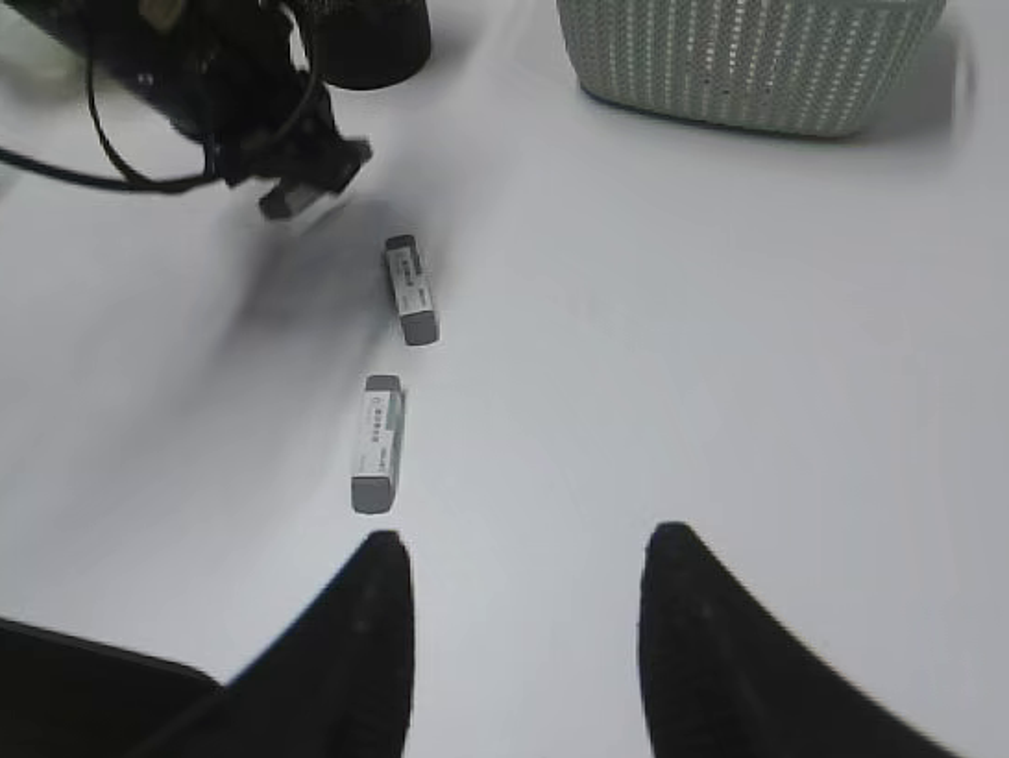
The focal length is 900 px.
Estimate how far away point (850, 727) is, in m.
0.075
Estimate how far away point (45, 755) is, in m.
1.029
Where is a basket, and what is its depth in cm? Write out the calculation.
Location: (780, 65)
Opposite edges: (575, 68), (906, 68)
Span in pixels = 906 - 575 = 331 px
True span ≈ 16.5 cm
Distance = focal length · true span / span in pixels = 900 · 16.5 / 331 = 44.9 cm
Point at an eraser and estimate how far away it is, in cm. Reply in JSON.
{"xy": [411, 287], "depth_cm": 41.7}
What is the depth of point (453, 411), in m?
0.389
